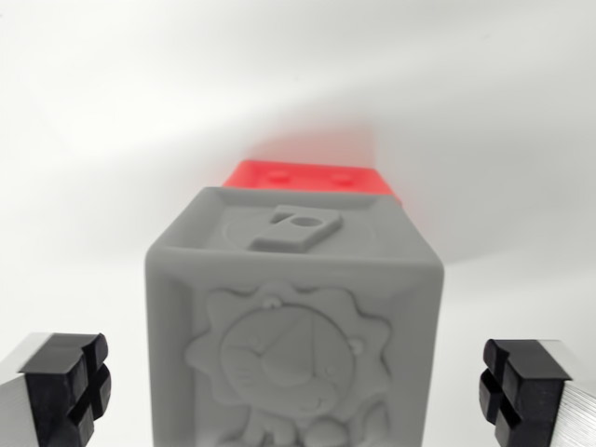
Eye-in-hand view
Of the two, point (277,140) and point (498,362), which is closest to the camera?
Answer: Pretty sure it's point (498,362).
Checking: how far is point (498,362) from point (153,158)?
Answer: Best guess: 0.141 m.
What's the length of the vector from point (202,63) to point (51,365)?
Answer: Approximately 0.119 m.
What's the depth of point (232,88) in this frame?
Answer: 0.175 m.
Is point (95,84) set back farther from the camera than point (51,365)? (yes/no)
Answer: Yes
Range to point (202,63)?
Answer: Roughly 0.173 m.
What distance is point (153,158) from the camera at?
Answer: I'd say 0.183 m.
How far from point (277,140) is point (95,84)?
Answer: Roughly 0.070 m in a straight line.
